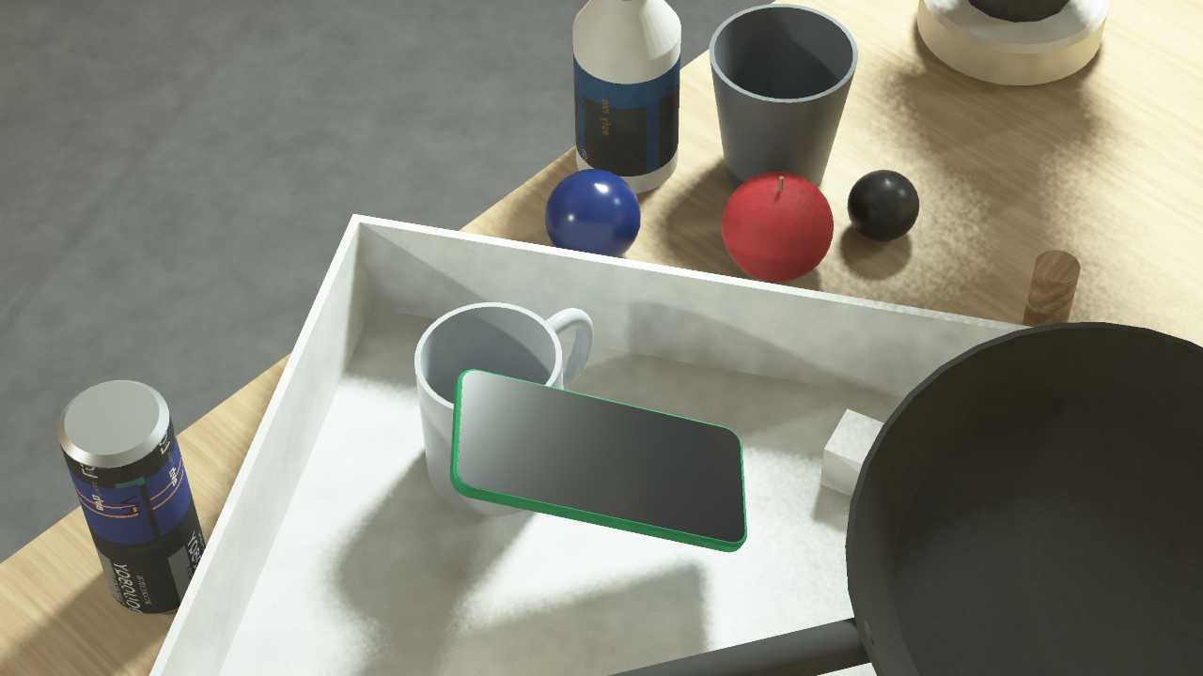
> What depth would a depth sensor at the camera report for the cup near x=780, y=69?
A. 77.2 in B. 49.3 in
B. 49.3 in
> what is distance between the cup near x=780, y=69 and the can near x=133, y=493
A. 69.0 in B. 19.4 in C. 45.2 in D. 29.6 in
B. 19.4 in
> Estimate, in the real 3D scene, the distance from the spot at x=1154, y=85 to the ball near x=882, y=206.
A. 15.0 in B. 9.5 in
B. 9.5 in
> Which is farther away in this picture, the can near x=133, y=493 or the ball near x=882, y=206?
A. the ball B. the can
A. the ball
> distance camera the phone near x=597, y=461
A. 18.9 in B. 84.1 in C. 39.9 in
C. 39.9 in
